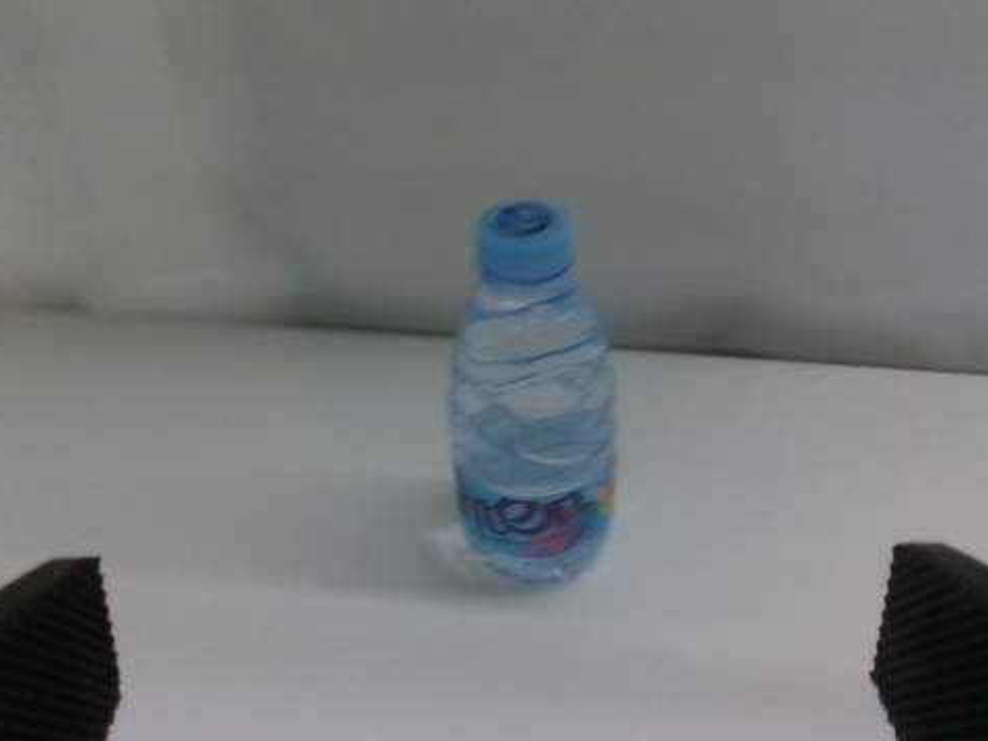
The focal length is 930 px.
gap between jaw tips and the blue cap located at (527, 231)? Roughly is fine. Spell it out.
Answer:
Nineteen centimetres.
